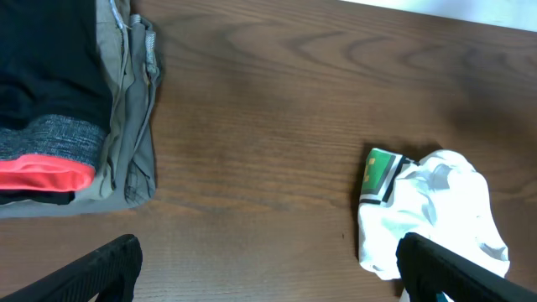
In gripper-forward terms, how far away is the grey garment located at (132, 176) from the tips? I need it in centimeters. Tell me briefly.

It's 18.9 cm.

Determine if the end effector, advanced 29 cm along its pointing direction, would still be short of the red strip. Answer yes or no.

no

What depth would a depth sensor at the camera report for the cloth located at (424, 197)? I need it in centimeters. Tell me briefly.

Looks like 34.6 cm.

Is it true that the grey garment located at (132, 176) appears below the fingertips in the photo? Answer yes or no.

No.

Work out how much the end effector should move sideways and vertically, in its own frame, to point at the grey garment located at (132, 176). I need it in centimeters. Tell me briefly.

Move 15.4 cm left and 8.7 cm down.

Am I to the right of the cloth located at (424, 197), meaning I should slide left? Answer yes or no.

no

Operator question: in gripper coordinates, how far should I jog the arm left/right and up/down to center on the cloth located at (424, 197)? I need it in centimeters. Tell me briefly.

The gripper should go 19.6 cm right and 13.4 cm down.

